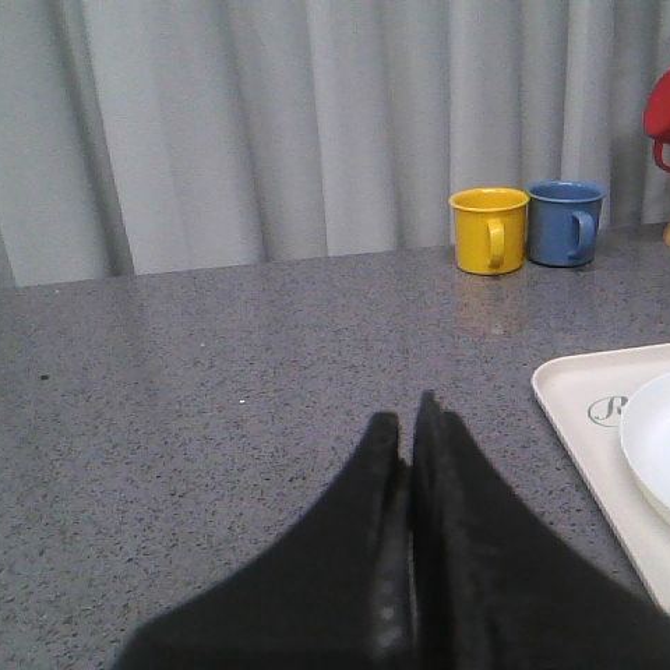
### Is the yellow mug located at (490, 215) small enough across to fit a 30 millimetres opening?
No.

